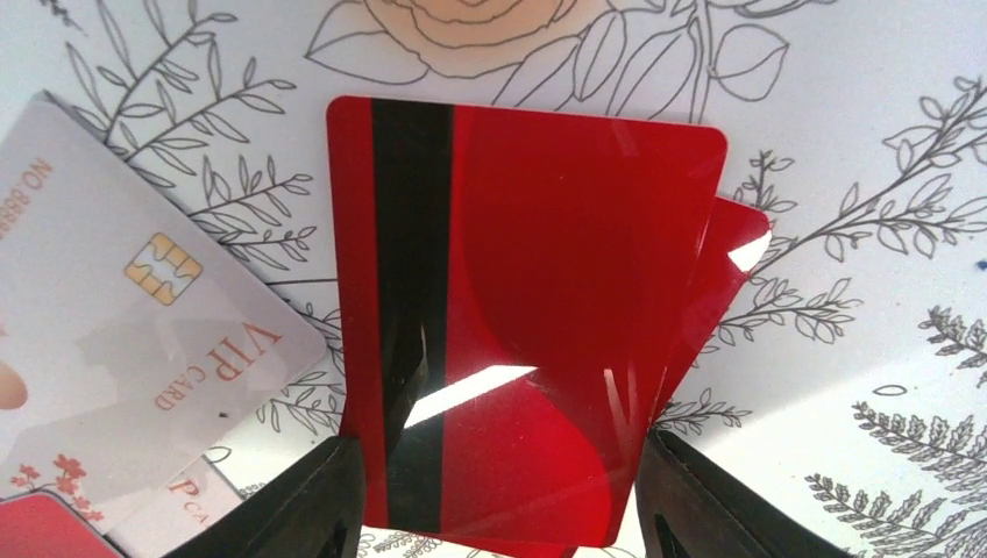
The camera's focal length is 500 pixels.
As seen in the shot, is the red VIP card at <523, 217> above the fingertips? yes
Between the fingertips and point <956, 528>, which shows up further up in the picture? the fingertips
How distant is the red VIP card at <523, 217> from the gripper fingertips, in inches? 1.9
